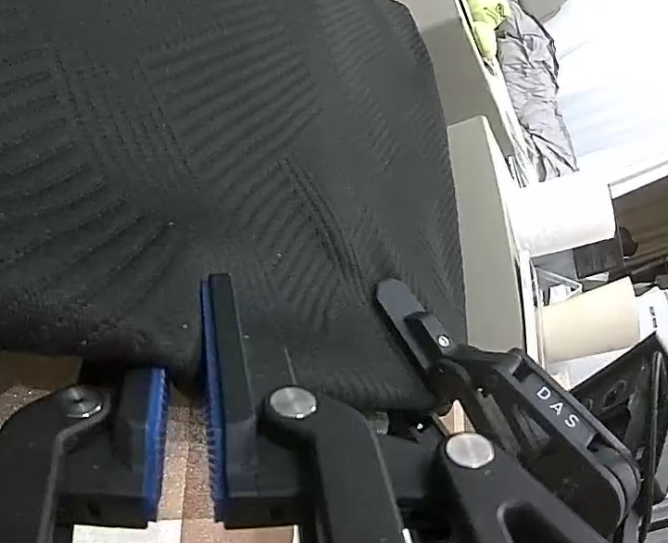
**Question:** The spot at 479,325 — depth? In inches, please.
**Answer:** around 22.9 in

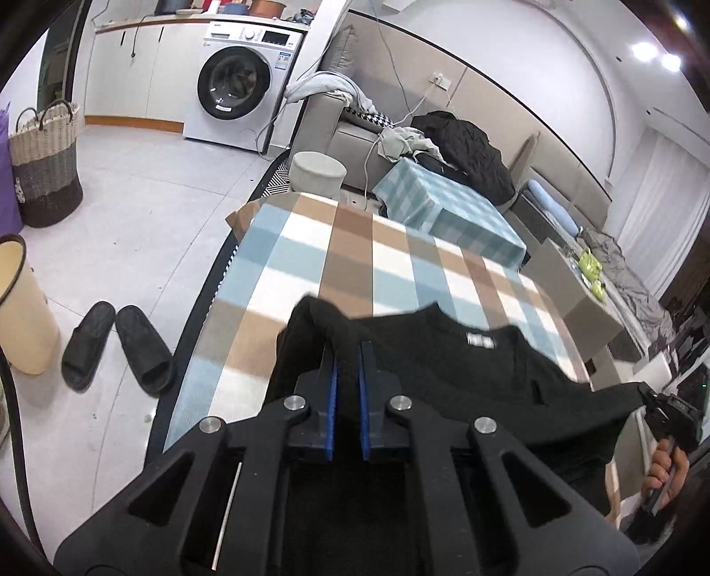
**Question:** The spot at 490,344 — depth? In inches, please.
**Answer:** around 13.9 in

